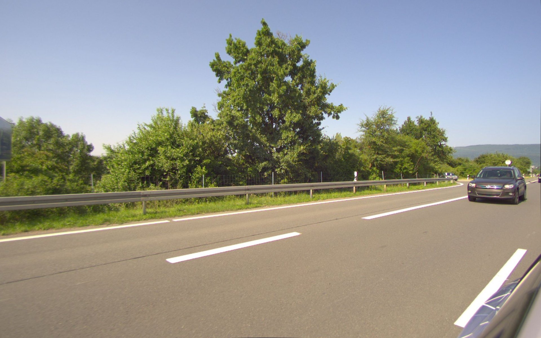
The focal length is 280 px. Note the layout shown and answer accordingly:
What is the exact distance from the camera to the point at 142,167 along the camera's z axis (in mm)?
11951

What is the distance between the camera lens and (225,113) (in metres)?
14.0

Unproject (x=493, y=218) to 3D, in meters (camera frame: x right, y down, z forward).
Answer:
(6.76, 1.50, 8.35)

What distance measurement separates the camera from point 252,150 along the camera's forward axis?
15.9 metres

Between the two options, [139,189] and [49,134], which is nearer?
[139,189]

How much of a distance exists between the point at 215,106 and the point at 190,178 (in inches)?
201

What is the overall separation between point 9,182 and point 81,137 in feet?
44.1

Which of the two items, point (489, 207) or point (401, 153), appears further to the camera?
point (401, 153)

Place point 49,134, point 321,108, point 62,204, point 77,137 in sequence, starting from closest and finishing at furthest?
1. point 62,204
2. point 321,108
3. point 49,134
4. point 77,137

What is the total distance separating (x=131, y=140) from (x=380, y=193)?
14305 millimetres

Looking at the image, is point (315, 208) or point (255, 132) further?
point (255, 132)

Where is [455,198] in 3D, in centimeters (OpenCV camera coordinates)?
(934, 158, 1388)

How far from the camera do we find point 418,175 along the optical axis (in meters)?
27.9

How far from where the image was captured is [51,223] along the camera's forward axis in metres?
7.11

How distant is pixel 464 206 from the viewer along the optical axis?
1113 cm

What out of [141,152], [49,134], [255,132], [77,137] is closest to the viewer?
[141,152]

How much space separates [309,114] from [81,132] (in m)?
16.0

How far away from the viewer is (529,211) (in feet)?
31.4

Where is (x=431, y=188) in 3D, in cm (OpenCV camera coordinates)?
(1264, 171, 2147)

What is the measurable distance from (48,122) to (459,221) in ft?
75.3

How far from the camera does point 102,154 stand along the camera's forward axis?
12.5m

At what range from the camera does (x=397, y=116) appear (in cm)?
2334

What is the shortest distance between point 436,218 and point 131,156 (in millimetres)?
11587
